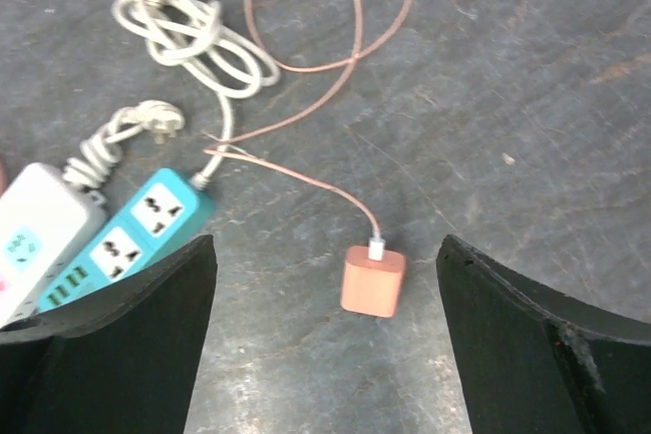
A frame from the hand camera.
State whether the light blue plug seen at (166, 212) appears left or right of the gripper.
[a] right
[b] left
b
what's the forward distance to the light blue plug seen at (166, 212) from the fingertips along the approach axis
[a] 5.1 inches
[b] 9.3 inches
a
